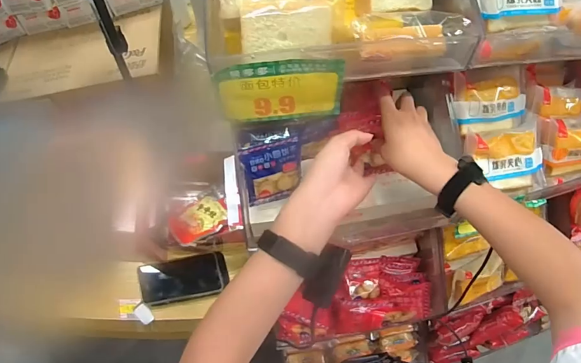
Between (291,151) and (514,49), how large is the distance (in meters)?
0.317

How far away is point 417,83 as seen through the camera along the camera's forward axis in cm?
60.6

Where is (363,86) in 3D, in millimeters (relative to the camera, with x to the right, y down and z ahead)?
(101, -131, 530)

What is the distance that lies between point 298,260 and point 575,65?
0.607m

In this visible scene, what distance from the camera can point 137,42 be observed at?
589mm

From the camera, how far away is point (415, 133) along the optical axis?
44.2 cm

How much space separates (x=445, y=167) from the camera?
0.403 meters

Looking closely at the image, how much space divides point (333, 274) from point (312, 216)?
69 mm

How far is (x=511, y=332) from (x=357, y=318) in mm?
413

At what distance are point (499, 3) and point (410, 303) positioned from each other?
48.7cm

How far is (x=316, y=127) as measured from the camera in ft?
1.766

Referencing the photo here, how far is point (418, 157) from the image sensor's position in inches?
16.57

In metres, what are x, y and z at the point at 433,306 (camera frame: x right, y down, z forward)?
(0.254, 0.238, 0.665)

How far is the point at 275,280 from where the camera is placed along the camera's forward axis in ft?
1.211

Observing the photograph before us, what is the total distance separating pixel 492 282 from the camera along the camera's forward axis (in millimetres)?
675

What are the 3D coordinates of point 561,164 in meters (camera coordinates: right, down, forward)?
(0.427, -0.007, 0.516)

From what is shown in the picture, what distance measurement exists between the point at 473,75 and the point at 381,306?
404 millimetres

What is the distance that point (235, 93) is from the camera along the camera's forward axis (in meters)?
0.413
